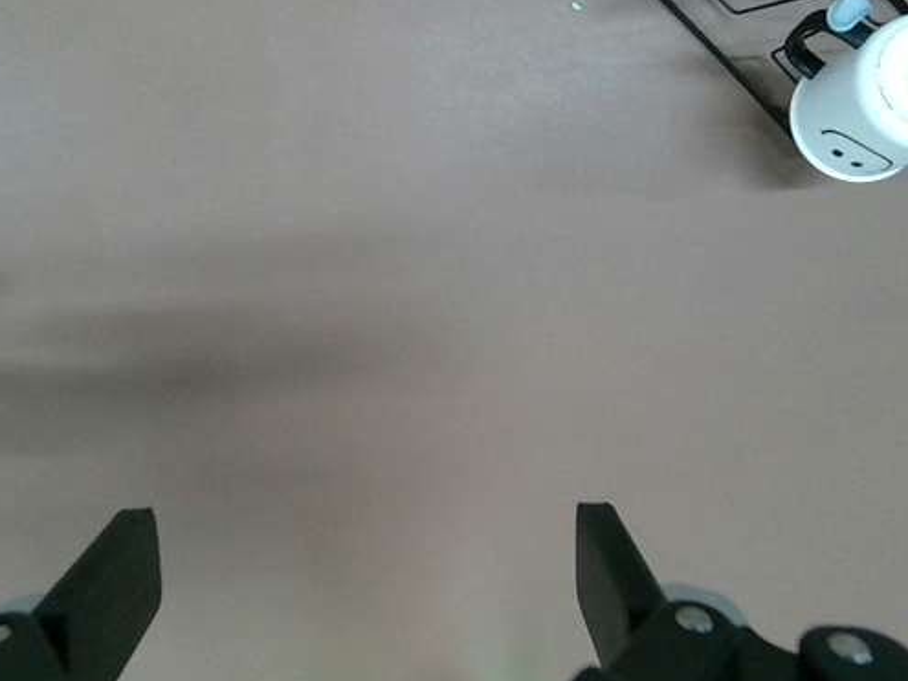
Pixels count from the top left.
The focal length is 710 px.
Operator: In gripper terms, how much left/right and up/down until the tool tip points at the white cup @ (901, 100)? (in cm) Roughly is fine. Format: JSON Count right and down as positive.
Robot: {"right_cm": 31, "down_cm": -13}
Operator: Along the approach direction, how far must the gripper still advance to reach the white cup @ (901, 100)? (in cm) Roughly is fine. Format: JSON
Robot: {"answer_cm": 28}
